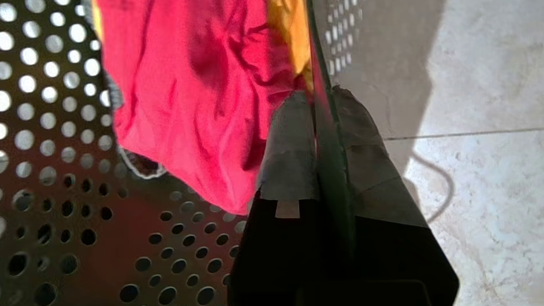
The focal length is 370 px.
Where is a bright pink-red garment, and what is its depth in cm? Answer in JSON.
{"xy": [196, 55], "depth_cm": 27.7}
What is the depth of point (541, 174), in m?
0.486
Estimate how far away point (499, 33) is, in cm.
40.5
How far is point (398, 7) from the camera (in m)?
0.403
